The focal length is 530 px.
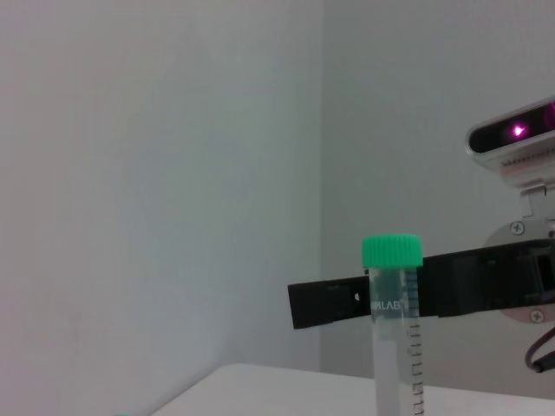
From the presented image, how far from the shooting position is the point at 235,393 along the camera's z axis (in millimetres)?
669

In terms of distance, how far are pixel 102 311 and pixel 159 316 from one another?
0.092 meters

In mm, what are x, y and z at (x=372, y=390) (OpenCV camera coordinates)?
(128, 230, 677)

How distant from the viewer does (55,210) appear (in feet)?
1.643

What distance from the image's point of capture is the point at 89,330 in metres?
0.540

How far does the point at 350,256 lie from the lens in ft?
3.385

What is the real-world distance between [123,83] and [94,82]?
4.1cm

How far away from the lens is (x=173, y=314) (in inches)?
25.84

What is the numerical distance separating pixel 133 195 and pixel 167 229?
0.073 m

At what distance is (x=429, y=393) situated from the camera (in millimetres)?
664

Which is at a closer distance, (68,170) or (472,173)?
(68,170)

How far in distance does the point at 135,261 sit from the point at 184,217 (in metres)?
0.099

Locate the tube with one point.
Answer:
[395, 329]

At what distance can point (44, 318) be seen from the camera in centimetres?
49.4

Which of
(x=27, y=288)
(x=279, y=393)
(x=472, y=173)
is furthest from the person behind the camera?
(x=472, y=173)

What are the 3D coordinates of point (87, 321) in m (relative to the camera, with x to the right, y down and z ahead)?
(-0.186, 0.112, 0.537)

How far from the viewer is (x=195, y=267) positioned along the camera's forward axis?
695 mm
